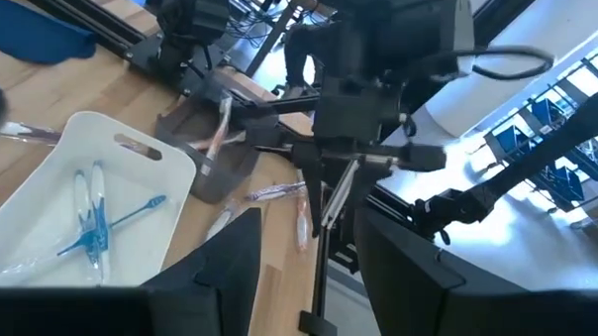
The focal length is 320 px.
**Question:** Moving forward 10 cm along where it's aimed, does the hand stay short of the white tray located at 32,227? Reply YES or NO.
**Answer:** YES.

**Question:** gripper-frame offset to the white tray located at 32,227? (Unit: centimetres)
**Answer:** left: 26.2, down: 11.5 and forward: 17.7

